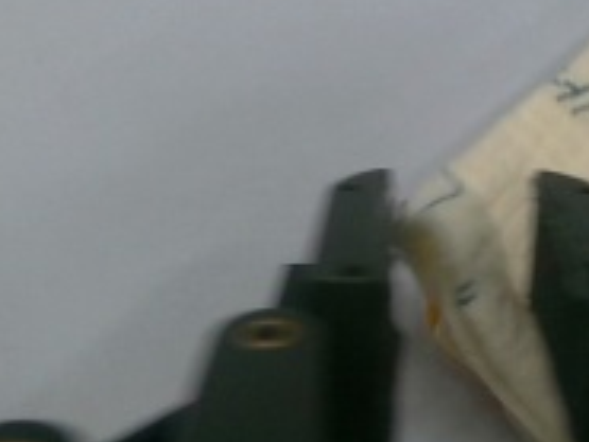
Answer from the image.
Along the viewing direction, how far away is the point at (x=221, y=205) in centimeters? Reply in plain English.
In this image, the depth of the point at (x=221, y=205) is roughly 14.2 cm.

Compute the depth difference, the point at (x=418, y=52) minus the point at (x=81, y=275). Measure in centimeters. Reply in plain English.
Along the viewing axis, the point at (x=418, y=52) lies beyond the point at (x=81, y=275) by 2.3 cm.

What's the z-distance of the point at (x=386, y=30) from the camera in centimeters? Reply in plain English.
Relative to the camera, the point at (x=386, y=30) sits at a depth of 16.4 cm.

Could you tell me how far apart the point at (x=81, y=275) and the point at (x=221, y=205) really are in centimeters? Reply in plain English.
The distance of the point at (x=81, y=275) from the point at (x=221, y=205) is about 2.9 cm.

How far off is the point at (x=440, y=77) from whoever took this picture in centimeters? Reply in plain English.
From the viewpoint of this photo, the point at (x=440, y=77) is 15.5 cm away.

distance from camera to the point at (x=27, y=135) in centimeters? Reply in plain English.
The point at (x=27, y=135) is at a depth of 15.5 cm.

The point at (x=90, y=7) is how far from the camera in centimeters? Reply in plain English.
The point at (x=90, y=7) is at a depth of 17.3 cm.

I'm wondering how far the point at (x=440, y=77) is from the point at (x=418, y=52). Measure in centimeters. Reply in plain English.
The distance from the point at (x=418, y=52) to the point at (x=440, y=77) is 0.9 cm.

